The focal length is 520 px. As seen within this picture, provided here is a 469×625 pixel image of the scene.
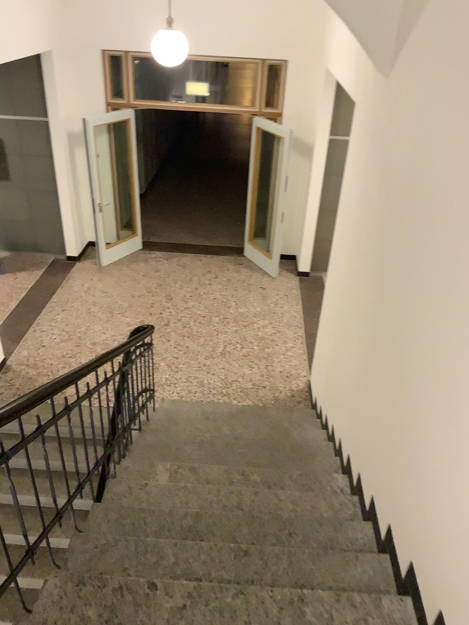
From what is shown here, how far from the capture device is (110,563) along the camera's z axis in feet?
7.72

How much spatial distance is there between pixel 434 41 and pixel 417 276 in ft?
3.50

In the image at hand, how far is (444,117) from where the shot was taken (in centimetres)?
214

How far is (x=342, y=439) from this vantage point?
12.2 feet

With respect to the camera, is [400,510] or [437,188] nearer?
[437,188]

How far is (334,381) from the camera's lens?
416cm

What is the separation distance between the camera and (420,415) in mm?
2225

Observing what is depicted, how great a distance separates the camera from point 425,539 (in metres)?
2.07

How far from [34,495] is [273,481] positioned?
5.23ft

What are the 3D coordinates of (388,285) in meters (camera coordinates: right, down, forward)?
(0.85, -0.11, 2.85)

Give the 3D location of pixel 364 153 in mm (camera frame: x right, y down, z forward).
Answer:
(917, -1069, 3664)

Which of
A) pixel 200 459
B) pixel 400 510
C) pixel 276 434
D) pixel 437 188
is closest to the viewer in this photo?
pixel 437 188

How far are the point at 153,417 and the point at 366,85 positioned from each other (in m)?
3.13

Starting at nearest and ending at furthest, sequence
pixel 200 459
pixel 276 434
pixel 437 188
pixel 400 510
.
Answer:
pixel 437 188, pixel 400 510, pixel 200 459, pixel 276 434

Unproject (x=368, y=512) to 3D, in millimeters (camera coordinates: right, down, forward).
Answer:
(763, 1167, 2938)

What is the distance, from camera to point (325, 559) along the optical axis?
96.3 inches

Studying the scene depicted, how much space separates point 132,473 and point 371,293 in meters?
1.92

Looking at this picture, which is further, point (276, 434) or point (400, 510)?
point (276, 434)

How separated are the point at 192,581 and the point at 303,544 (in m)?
0.62

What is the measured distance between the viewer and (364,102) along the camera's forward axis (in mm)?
3682

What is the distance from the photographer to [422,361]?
88.3 inches

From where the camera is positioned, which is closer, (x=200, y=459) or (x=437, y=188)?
(x=437, y=188)

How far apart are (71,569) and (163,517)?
0.60 metres
